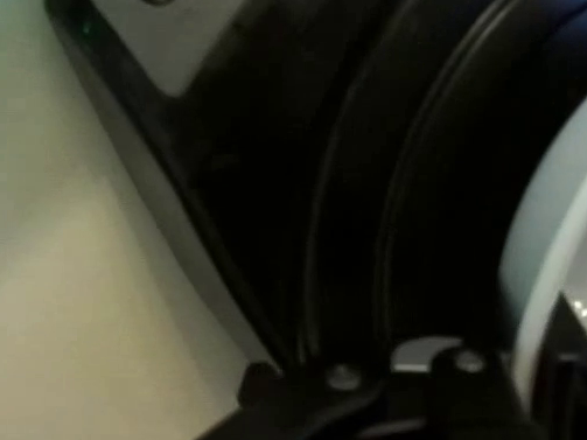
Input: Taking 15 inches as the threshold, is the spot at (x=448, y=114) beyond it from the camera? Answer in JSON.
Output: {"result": false}
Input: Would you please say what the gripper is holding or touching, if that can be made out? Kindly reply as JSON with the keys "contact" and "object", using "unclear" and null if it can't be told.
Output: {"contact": "unclear", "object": null}
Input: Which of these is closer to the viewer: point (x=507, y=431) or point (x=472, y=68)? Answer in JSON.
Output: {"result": "point (x=507, y=431)"}
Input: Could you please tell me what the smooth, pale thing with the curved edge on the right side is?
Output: It is a white object with a rounded rim, perhaps a dish or a cup, but only part of it is in view.
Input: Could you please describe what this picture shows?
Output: A dim, blurry close-up shows a black object with curved ridges and a grey panel beside a plain beige surface, with part of a white rounded object at the right and dark gripper parts with screws along the bottom.
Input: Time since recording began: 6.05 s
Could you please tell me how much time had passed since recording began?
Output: 6.05 s had passed since recording began.
